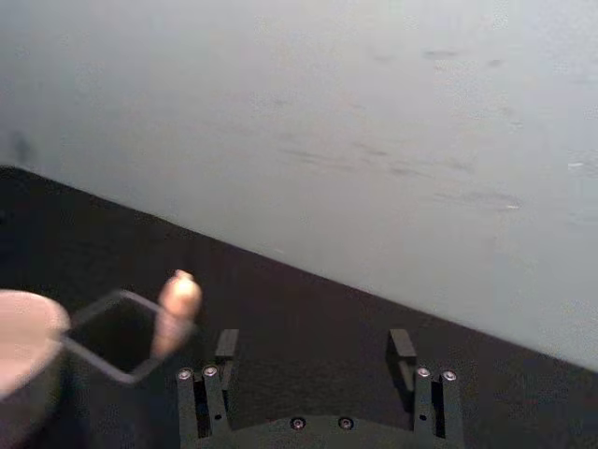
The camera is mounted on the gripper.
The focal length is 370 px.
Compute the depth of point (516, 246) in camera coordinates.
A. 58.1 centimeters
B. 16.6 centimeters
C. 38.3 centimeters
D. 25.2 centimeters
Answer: C
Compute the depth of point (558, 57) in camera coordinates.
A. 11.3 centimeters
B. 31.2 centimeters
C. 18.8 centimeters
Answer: B
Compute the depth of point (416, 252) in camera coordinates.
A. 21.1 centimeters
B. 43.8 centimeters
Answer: B
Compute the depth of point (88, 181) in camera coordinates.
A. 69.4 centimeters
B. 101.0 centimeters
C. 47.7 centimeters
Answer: A
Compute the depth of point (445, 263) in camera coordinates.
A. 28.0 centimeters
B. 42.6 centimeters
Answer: B
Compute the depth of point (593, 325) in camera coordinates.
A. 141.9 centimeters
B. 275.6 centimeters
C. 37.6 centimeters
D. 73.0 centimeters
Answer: C
